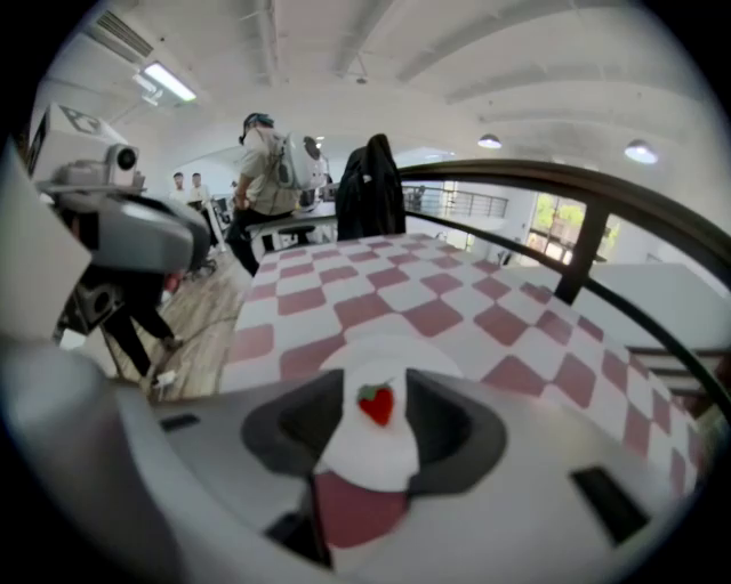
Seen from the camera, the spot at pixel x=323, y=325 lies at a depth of 23 cm.
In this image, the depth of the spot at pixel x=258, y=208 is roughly 98 cm.
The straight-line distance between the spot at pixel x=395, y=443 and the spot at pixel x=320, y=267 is 36 cm.
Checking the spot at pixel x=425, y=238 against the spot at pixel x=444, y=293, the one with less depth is the spot at pixel x=444, y=293.
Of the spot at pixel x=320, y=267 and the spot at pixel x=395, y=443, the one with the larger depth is the spot at pixel x=320, y=267.
